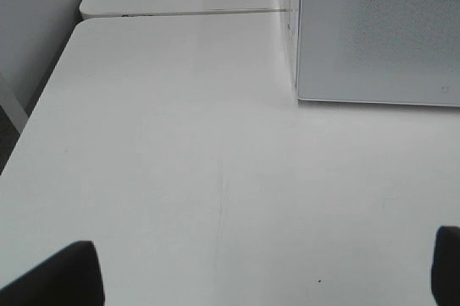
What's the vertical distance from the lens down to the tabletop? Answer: Approximately 14.1 inches
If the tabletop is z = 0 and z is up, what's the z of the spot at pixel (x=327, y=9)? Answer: Approximately 5.5 inches
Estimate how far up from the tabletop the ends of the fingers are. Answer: Approximately 9.7 inches
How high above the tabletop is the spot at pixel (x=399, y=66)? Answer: Approximately 2.3 inches
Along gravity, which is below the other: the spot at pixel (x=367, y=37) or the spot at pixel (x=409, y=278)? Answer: The spot at pixel (x=409, y=278)
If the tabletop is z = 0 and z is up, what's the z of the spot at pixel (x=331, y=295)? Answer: Approximately 0.0 inches
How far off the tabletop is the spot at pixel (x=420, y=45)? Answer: Approximately 3.4 inches
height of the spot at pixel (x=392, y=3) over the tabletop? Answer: Approximately 5.6 inches
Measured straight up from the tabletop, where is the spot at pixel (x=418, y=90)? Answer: Approximately 0.9 inches
